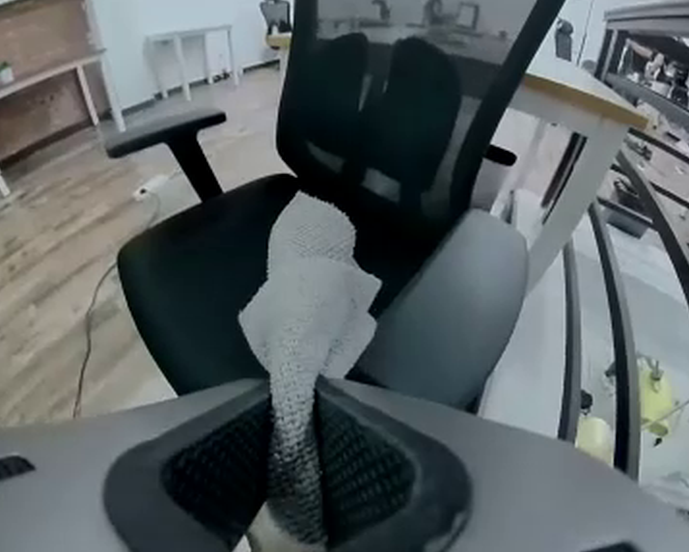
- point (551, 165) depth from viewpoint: 192 centimeters
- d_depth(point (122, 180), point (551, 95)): 101 centimeters
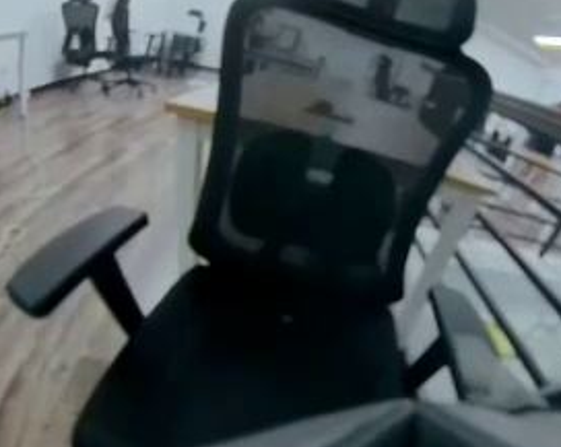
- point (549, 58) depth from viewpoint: 399 centimeters
